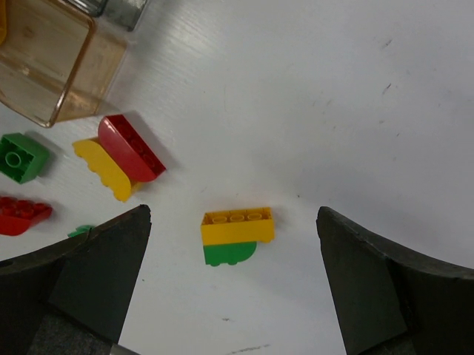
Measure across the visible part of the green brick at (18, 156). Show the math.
Real span ~ 3.7 cm
Edges: (7, 175), (30, 138)
Apparent span = sqrt((30 - 7)**2 + (175 - 138)**2) = 44 px
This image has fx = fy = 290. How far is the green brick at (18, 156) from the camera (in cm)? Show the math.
Depth = focal length * real span / apparent span = 290 * 3.7 / 44 = 24.4 cm
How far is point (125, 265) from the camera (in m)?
0.120
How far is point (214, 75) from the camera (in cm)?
25.1
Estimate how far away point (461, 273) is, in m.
0.066
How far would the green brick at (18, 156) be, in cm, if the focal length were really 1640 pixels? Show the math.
Depth = focal length * real span / apparent span = 1640 * 3.7 / 44 = 137.9 cm
